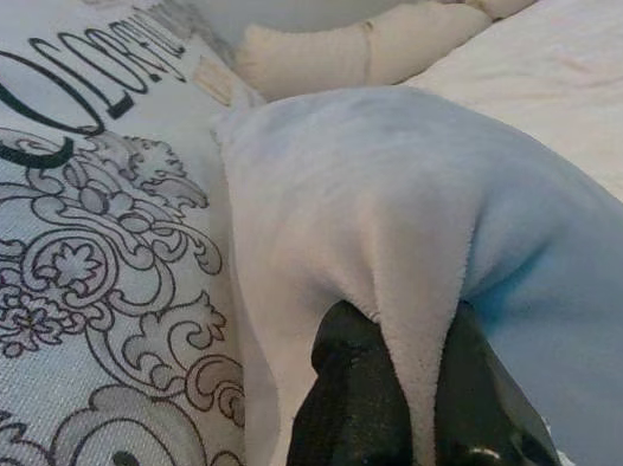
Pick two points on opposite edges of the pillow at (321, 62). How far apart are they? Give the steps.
True span ≈ 24.3 cm
Edge pixels: (237, 62), (367, 62)
Span in pixels = 367 - 237 = 130 px
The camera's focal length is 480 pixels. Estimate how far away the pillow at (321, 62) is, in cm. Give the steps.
Depth = focal length · true span / span in pixels = 480 · 24.3 / 130 = 89.7 cm
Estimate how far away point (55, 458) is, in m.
0.134
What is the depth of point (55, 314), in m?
0.160
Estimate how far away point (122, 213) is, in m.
0.216
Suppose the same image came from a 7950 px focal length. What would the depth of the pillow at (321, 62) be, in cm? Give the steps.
Depth = focal length · true span / span in pixels = 7950 · 24.3 / 130 = 1486.0 cm
